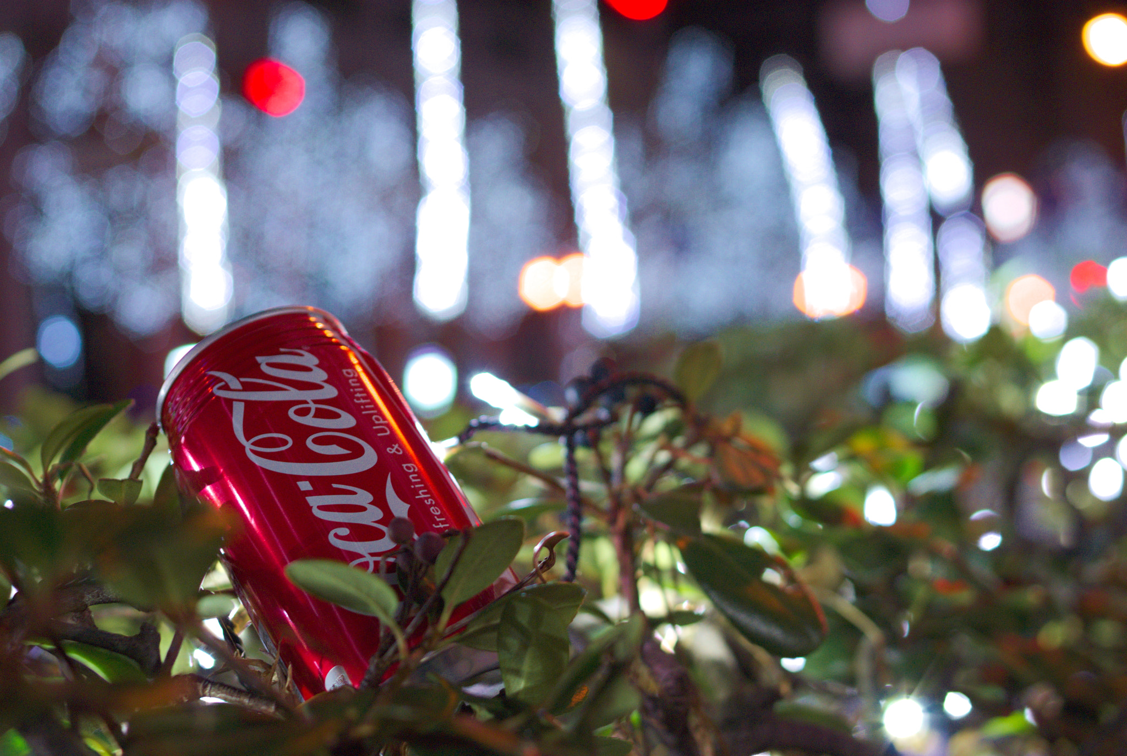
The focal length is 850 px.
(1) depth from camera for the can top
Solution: 26.9 centimetres
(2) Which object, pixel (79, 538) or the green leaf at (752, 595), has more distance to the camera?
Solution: The green leaf at (752, 595)
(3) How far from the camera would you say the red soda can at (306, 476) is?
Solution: 24.2 centimetres
